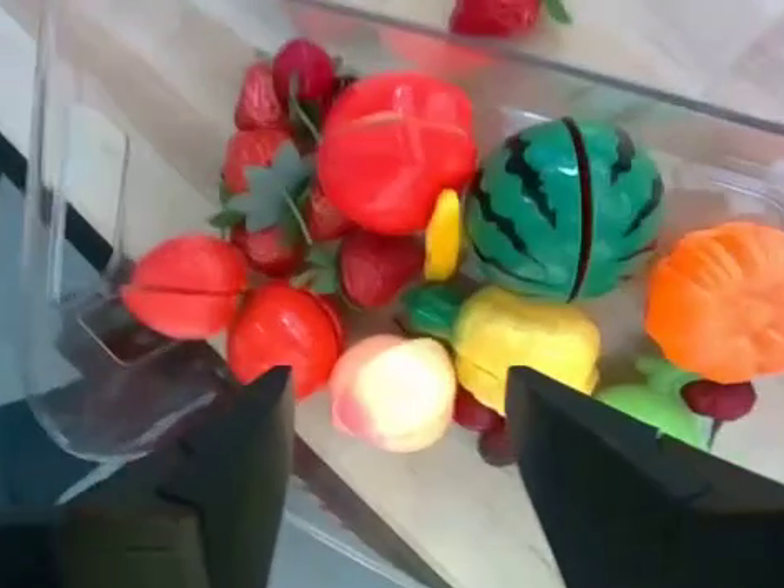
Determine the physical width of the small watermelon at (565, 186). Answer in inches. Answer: It's about 2 in across.
